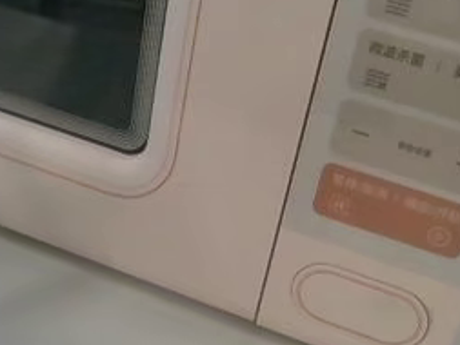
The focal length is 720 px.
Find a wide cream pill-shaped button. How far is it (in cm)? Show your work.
Position in the image: (360, 302)
Opposite edges: (294, 284), (426, 330)
Size in the image = √((426 − 294)² + (330 − 284)²) = 140 px
True size ≈ 5.7 cm
Distance from the camera = focal length × true size / size in the image = 720 × 5.7 / 140 = 29.3 cm
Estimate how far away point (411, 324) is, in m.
0.29
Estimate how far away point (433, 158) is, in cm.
26.0
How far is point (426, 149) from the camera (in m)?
0.26
